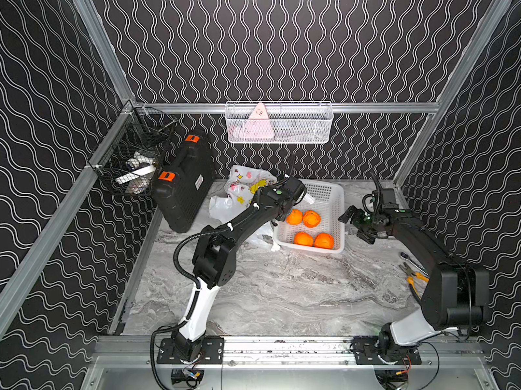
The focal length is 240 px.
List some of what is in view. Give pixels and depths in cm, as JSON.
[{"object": "black tool case", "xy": [180, 190], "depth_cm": 89.8}, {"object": "white rolls in wire basket", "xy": [141, 168], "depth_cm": 76.8}, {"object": "pink triangle item", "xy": [258, 125], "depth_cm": 88.0}]
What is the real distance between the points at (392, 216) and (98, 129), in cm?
92.4
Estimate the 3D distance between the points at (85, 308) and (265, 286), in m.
0.560
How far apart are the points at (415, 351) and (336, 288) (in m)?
0.288
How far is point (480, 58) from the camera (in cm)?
78.6
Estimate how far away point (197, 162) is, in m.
0.983
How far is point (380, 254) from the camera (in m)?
0.977
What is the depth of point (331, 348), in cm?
77.1
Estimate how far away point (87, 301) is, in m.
0.732
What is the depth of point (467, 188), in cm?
81.2
